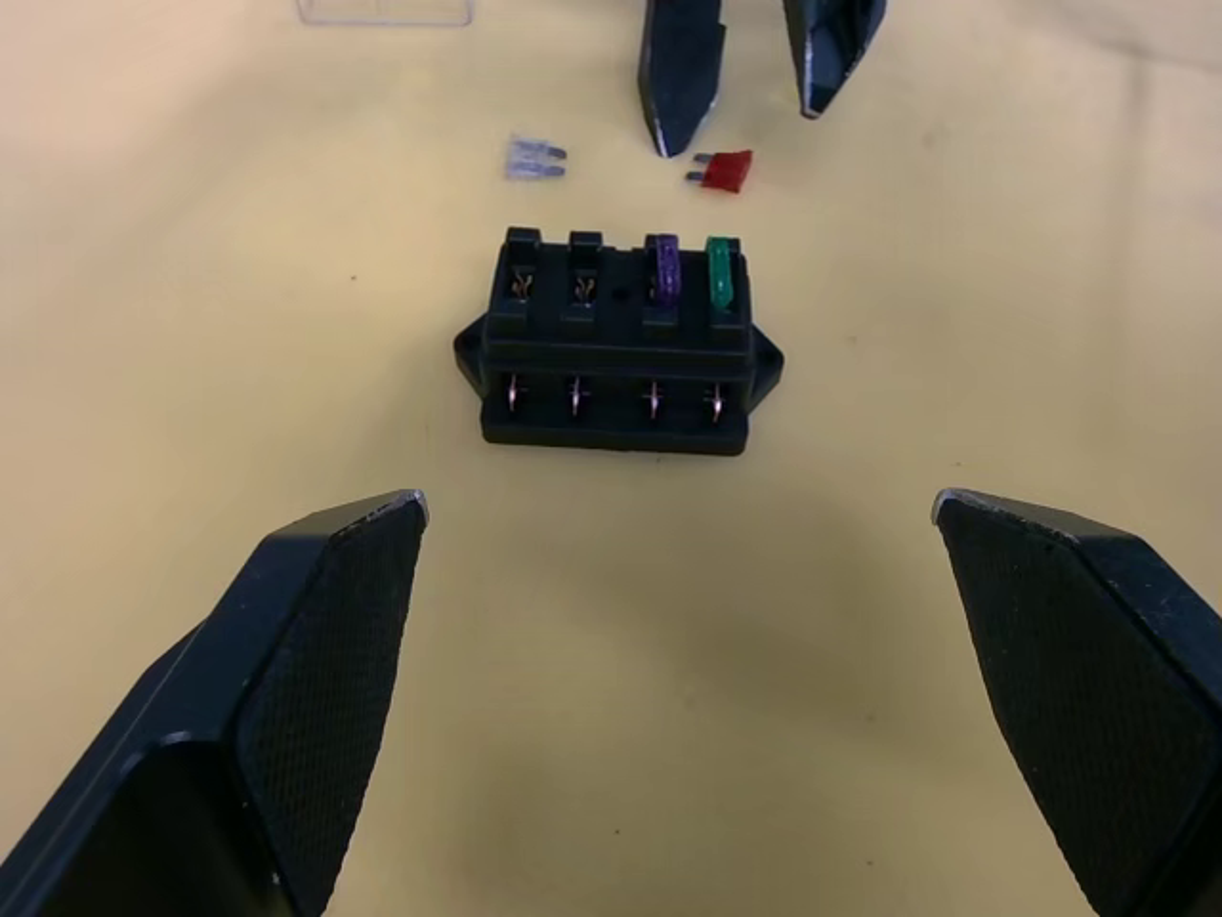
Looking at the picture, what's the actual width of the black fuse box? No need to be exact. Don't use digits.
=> Five centimetres
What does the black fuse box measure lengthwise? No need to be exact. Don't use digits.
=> Eight centimetres
